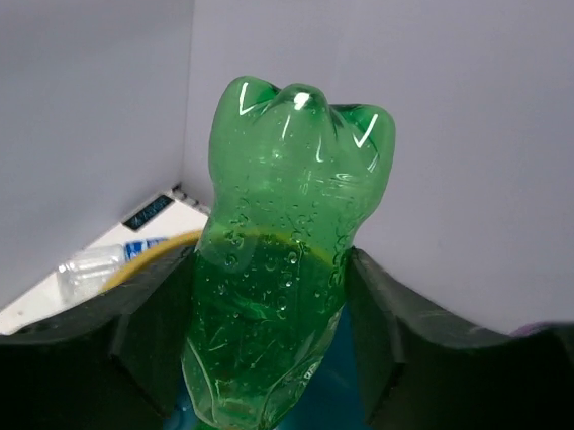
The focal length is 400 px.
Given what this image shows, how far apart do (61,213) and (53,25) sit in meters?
0.255

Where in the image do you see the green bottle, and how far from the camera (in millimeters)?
[290,270], 130 millimeters

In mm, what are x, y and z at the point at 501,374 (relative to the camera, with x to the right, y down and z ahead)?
(25, 19, 46)

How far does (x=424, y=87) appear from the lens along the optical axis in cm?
51.9

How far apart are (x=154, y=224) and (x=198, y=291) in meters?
0.606

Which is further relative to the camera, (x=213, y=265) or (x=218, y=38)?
(x=218, y=38)

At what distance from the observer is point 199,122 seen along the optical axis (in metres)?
0.720

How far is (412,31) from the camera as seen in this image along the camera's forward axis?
489mm

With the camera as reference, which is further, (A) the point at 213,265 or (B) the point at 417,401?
(A) the point at 213,265

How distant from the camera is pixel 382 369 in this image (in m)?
0.089

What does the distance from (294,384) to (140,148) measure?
1.935 ft

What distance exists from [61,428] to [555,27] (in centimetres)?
53.9

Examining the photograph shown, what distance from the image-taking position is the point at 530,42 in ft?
1.443

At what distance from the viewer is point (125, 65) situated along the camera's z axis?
0.537m

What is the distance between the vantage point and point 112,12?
1.566 feet

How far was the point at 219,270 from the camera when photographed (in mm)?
133

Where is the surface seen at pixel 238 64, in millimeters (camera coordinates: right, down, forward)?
(-75, -237, 620)

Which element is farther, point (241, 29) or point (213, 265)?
point (241, 29)
